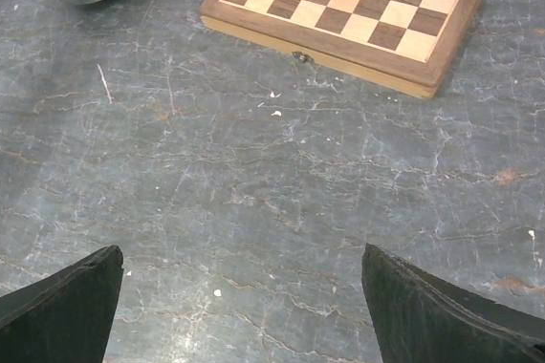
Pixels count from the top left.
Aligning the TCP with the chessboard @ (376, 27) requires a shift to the right.
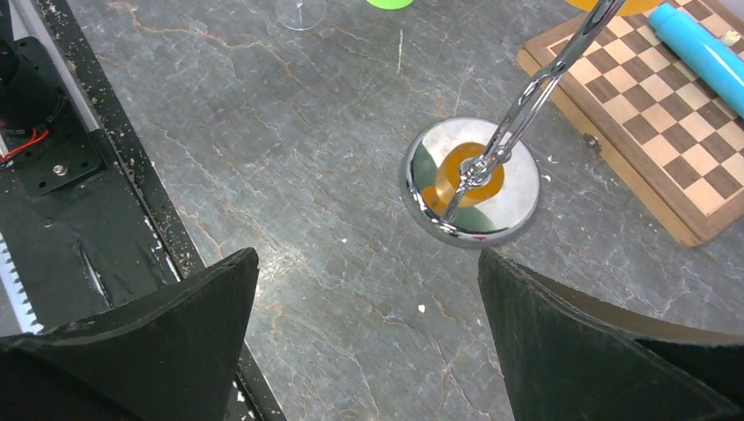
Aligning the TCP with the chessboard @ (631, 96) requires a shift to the right.
